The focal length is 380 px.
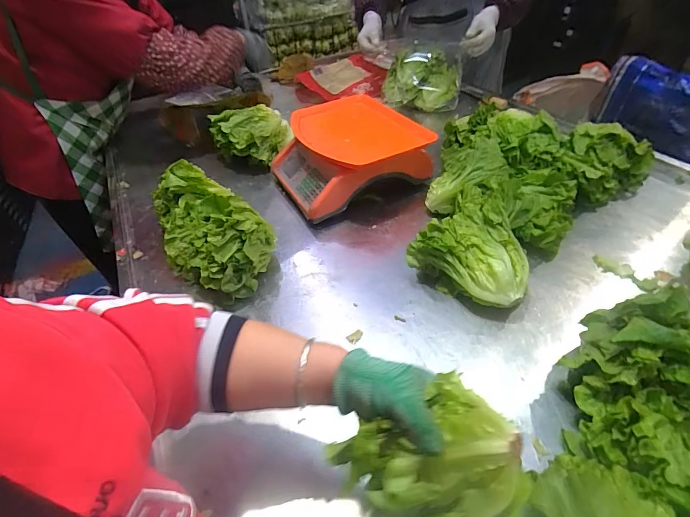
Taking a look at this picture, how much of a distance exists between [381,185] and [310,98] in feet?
2.368

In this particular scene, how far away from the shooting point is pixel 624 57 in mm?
1475

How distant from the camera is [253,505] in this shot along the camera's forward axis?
412 mm

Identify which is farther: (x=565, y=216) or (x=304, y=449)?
(x=565, y=216)

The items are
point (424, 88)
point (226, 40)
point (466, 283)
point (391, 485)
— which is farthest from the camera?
point (424, 88)

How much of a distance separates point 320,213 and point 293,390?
0.464 metres

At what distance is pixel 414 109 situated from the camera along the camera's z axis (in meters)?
1.149

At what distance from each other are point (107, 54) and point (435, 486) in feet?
3.410

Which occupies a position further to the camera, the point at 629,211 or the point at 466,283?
the point at 629,211

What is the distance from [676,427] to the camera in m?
0.374

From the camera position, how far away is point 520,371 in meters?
0.500

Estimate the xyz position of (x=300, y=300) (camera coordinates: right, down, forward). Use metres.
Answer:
(-0.073, 0.069, 0.611)

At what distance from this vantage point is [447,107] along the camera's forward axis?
1.105 m

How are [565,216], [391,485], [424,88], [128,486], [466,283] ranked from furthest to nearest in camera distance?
[424,88] → [565,216] → [466,283] → [391,485] → [128,486]

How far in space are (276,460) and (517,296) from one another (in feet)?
1.264

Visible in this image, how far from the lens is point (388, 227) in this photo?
2.462 ft

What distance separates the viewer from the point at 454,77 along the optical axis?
1.124 meters

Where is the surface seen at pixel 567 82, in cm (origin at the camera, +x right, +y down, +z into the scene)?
(84.4, -67.0, 142.7)

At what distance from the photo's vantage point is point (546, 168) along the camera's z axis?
73.6 cm

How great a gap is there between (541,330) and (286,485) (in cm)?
39.9

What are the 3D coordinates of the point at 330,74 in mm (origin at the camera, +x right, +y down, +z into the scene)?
(-51, -657, 1343)

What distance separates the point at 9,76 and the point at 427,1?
45.30 inches

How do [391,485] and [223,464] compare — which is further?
[223,464]
